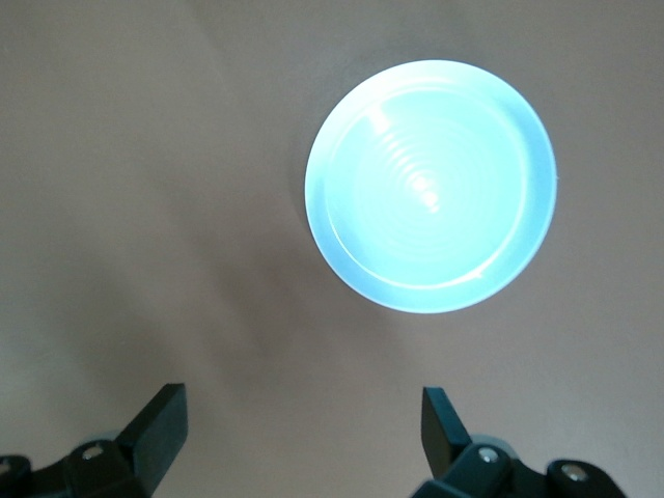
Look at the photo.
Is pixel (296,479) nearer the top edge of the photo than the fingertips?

No.

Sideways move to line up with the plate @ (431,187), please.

My estimate is 86 mm right.

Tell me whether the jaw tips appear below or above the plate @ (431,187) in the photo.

In the photo, the jaw tips are below the plate @ (431,187).

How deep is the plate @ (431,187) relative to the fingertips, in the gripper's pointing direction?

155 mm in the pointing direction.

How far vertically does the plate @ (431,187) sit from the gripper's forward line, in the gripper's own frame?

Target offset 91 mm up.

